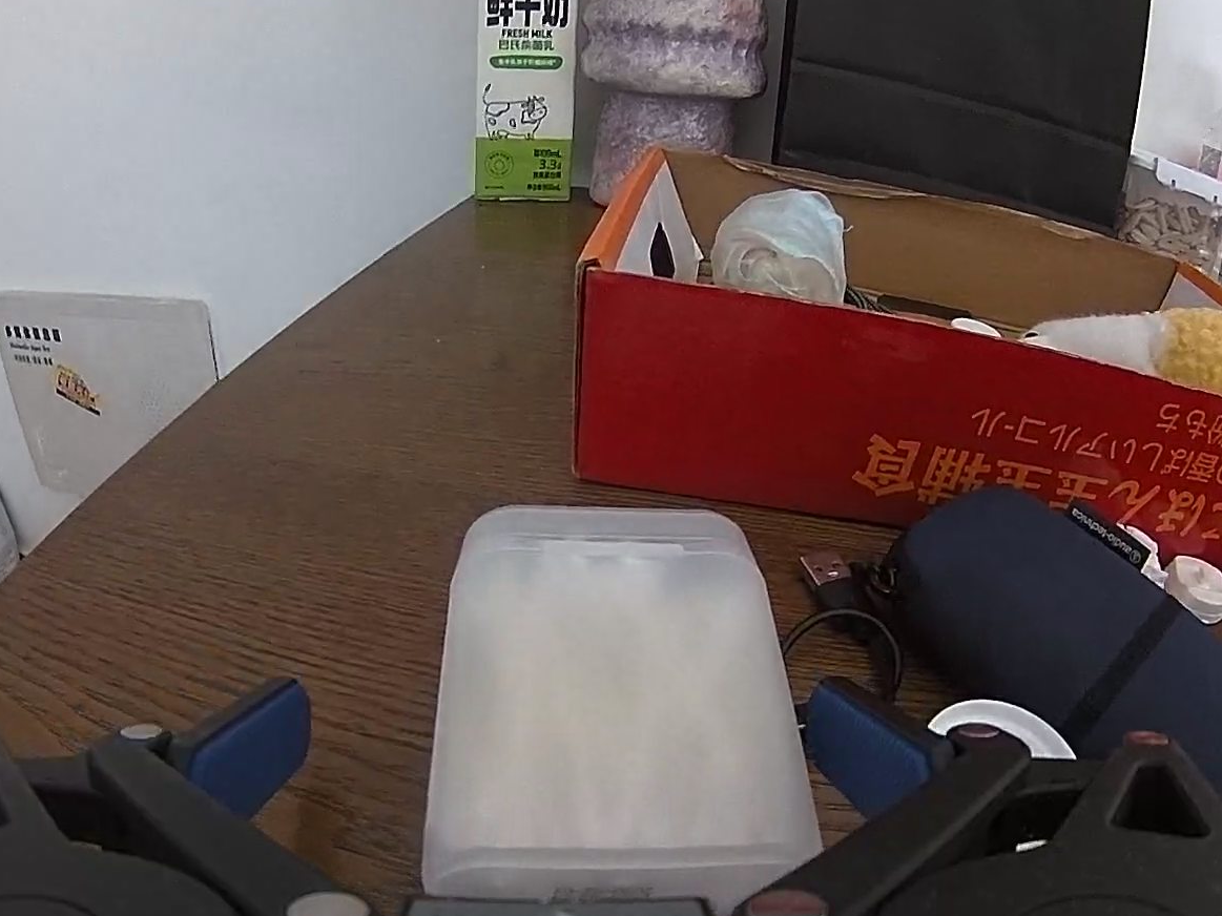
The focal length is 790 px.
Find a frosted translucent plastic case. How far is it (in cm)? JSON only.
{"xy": [615, 703], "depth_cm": 12.5}
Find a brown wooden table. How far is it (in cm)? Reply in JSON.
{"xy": [357, 440], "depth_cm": 26.2}
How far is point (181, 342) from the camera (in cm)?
81.2
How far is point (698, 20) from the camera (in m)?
0.425
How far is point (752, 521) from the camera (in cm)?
22.8
